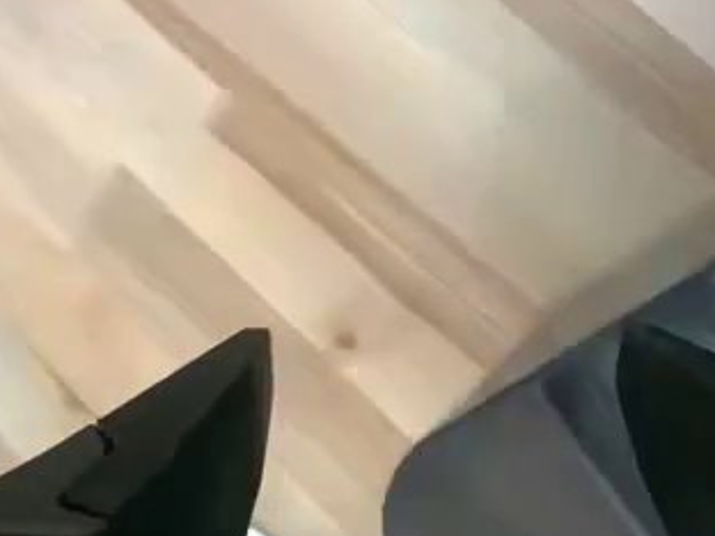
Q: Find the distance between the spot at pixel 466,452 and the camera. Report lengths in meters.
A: 0.214 meters.
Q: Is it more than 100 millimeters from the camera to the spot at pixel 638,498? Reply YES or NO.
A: YES.
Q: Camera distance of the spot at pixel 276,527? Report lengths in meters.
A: 0.253 meters.
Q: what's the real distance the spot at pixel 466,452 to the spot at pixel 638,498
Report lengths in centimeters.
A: 4.7 centimeters.
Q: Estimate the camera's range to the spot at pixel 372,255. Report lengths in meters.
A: 0.211 meters.
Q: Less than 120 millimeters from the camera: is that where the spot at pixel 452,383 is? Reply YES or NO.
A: NO.
